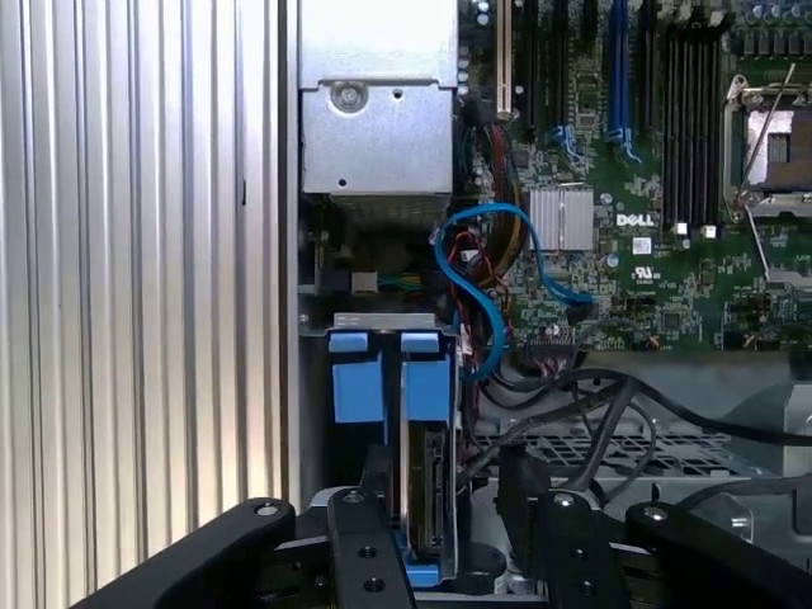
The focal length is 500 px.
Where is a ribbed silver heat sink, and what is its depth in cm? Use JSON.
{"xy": [561, 218], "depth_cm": 34.7}
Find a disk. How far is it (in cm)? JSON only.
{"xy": [429, 496], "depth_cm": 22.6}
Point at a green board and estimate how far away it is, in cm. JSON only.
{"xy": [660, 254], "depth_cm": 35.4}
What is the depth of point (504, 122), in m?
0.349
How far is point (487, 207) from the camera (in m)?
0.247
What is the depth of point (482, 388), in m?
0.360
